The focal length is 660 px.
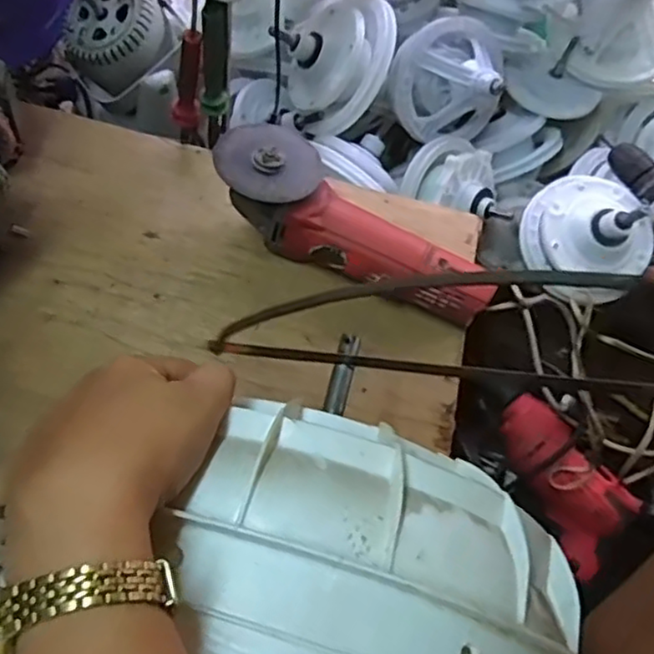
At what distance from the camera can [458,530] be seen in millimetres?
271

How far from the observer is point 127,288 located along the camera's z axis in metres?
0.620

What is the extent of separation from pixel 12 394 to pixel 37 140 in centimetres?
29.9

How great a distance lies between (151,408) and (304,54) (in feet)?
2.103

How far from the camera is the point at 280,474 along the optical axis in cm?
25.8

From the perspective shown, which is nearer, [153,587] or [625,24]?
[153,587]

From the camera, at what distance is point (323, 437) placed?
0.905 ft

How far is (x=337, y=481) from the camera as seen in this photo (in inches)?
10.25

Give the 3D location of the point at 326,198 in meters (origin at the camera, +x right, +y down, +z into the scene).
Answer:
(-0.003, -0.121, 0.624)

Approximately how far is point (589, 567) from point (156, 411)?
66.2cm

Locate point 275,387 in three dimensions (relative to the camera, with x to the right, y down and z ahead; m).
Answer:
(-0.049, 0.055, 0.601)

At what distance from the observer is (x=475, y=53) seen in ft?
2.642

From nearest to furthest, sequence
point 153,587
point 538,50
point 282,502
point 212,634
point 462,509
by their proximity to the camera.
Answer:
point 153,587 < point 212,634 < point 282,502 < point 462,509 < point 538,50

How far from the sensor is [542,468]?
30.03 inches

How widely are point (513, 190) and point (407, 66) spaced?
0.216 meters

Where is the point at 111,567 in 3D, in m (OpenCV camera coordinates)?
(-0.064, 0.071, 0.188)

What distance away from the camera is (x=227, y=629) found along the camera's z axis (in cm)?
22.5

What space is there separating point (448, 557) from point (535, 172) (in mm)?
719

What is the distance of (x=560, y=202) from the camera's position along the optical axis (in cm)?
77.0

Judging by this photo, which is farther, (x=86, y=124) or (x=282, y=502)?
(x=86, y=124)

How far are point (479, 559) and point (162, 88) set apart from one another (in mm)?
622

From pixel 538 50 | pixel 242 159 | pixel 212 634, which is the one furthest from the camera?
pixel 538 50
